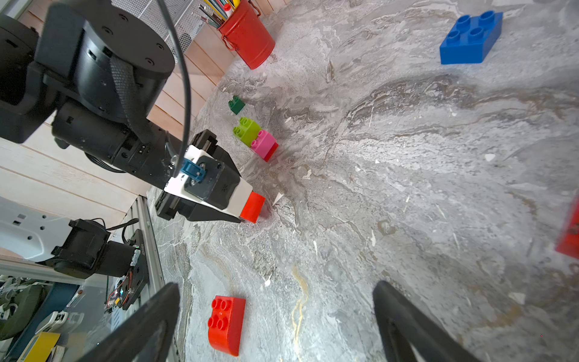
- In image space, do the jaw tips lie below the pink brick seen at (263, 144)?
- Yes.
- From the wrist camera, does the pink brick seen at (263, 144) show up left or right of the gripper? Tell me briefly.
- Confirmed: left.
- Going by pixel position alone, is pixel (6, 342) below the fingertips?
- Yes.
